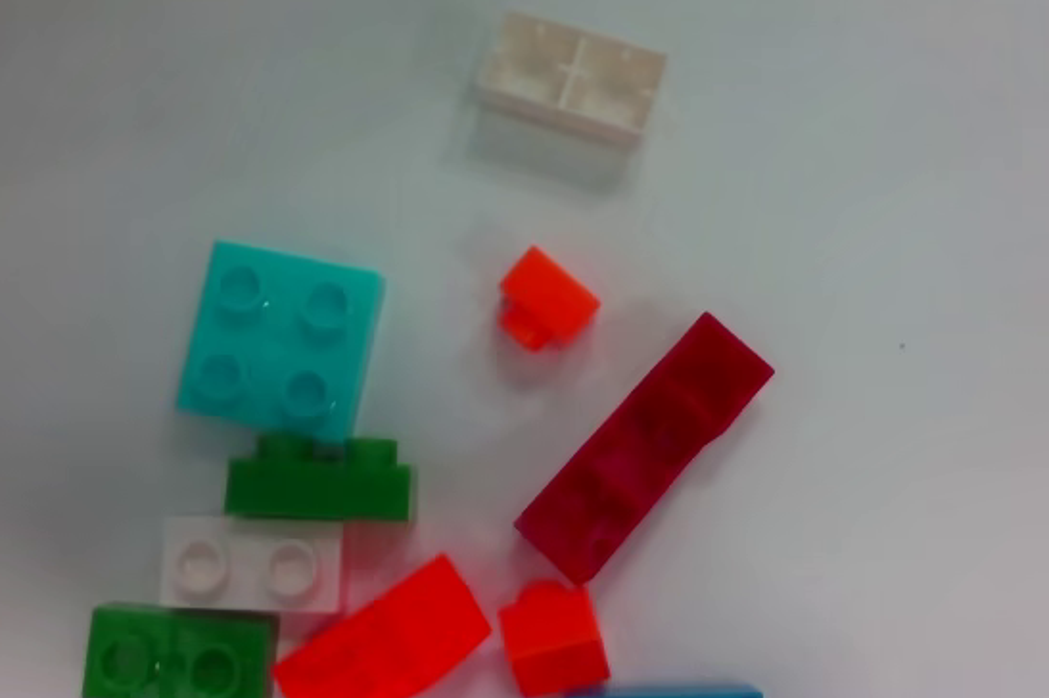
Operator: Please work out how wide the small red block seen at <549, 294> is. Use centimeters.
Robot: The small red block seen at <549, 294>: about 1.6 centimeters.
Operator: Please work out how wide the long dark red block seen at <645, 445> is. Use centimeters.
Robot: The long dark red block seen at <645, 445>: about 1.5 centimeters.
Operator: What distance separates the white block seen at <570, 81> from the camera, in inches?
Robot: The camera is 8.0 inches from the white block seen at <570, 81>.
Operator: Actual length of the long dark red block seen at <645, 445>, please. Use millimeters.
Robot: That's around 48 millimeters.
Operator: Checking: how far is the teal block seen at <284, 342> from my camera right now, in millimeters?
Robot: It's about 203 millimeters away.
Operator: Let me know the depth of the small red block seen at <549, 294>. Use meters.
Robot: It's roughly 0.195 meters from the lens.
